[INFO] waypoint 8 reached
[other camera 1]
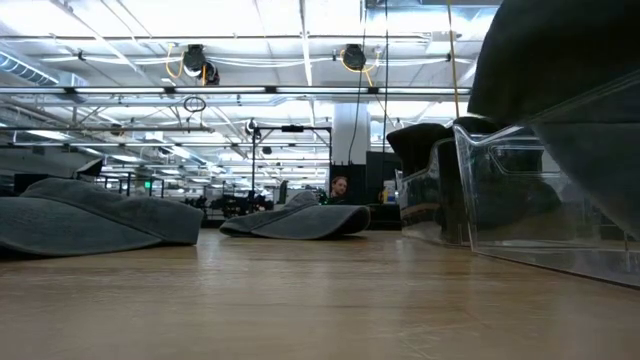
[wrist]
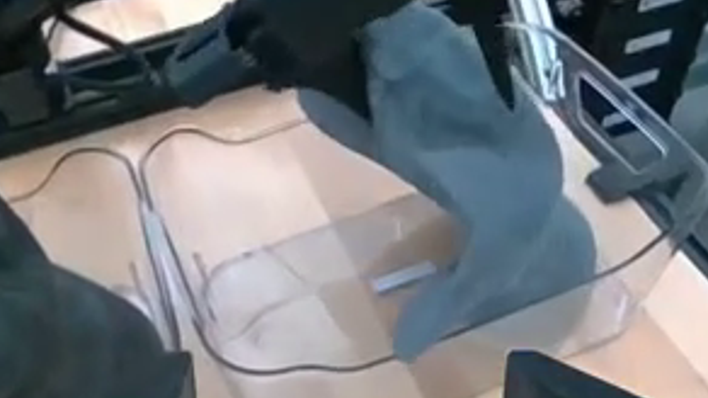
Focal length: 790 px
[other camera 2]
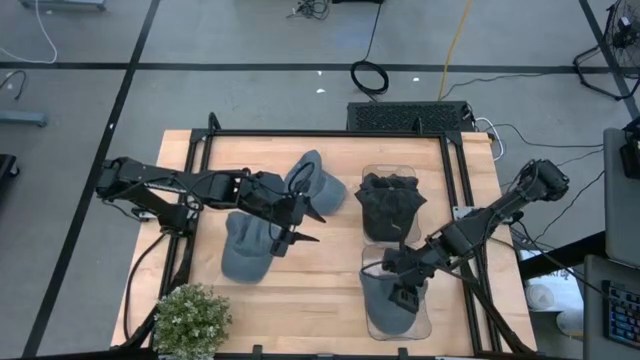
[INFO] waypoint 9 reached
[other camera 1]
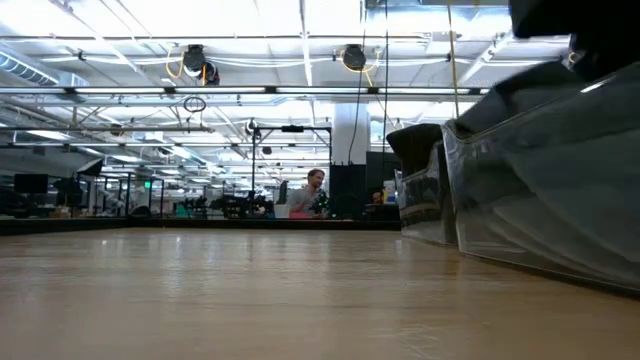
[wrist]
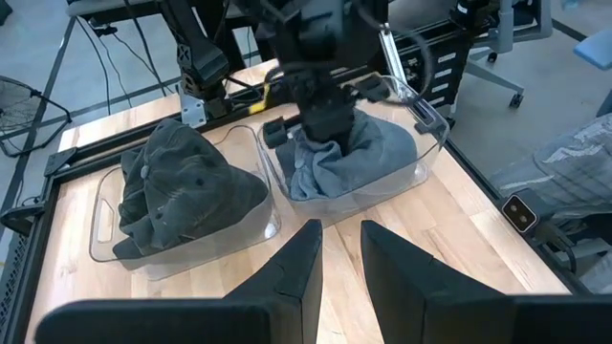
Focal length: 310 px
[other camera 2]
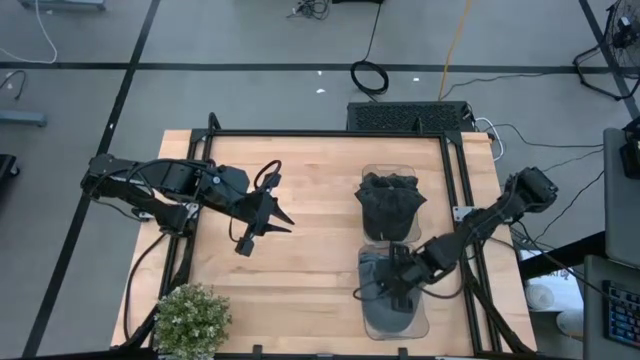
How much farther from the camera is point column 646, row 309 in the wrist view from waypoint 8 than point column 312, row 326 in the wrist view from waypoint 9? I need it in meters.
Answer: 0.387 metres.
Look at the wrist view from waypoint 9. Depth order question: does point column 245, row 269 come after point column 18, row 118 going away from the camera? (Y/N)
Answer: N.
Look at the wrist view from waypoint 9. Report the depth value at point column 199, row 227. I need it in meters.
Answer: About 0.397 metres.
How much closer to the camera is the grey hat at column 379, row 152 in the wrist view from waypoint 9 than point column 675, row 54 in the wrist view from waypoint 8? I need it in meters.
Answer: 0.352 metres.
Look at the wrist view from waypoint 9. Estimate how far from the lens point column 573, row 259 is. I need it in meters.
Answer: About 0.384 metres.
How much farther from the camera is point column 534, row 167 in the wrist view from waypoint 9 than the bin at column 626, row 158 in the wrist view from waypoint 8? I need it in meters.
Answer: 0.253 metres.
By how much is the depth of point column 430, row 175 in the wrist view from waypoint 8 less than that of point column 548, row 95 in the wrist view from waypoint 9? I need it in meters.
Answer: 1.262 metres.
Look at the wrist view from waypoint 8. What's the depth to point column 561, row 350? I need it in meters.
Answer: About 0.444 metres.
